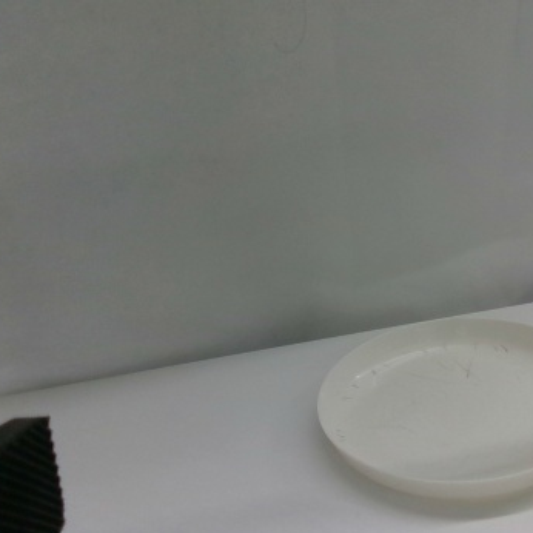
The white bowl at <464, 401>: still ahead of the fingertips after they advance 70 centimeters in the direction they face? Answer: No.
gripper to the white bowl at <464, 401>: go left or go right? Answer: Going by the photo, right.
